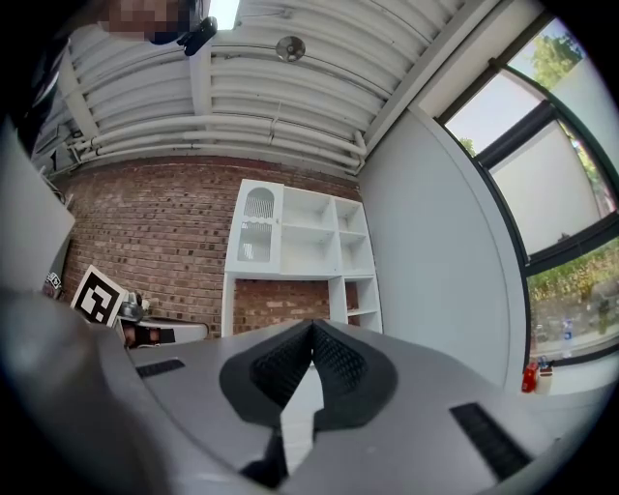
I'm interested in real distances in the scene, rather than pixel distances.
How far is pixel column 288, row 180 from pixel column 368, row 156?
=> 3.6 feet
distance camera pixel column 248, row 314
=> 3.1 feet
Camera-to-pixel column 397, row 236 range?
=> 4.0 feet
What distance is there between pixel column 397, row 236 and pixel column 248, row 314?
=> 4.5 feet
How far from pixel column 337, row 135 is pixel column 273, row 157?
=> 2.7 feet
Work out which of pixel column 195, row 188 and pixel column 368, row 156 is closer to the camera.
=> pixel column 195, row 188
Tell me the distance between the camera and pixel column 337, row 135.
=> 5.0 feet
i need the depth for pixel column 273, row 157
=> 4.8 feet
